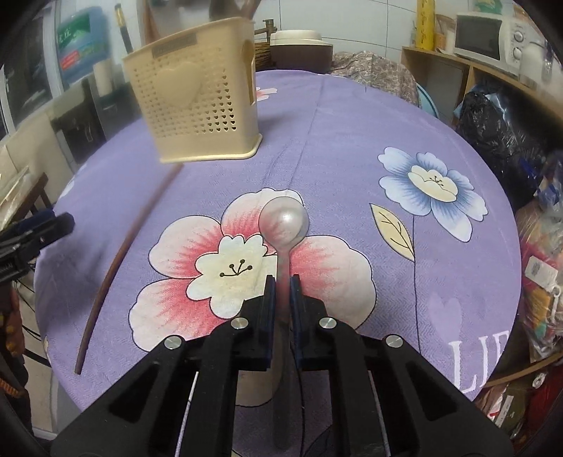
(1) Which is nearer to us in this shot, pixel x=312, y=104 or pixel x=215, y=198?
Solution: pixel x=215, y=198
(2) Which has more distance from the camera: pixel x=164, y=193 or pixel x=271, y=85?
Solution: pixel x=271, y=85
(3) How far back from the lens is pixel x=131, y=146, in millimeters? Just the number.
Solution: 307
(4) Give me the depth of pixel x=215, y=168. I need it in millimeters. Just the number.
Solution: 222
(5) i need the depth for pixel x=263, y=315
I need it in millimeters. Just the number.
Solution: 85
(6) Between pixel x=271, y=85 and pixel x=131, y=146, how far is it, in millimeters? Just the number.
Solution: 362
